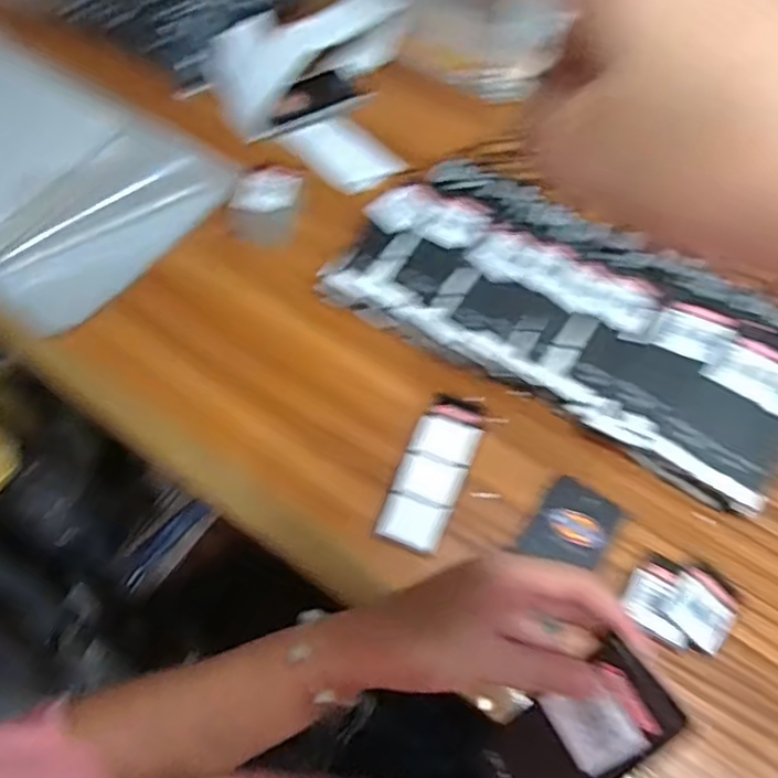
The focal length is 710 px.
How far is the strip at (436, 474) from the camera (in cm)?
49.1
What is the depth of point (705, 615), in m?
0.44
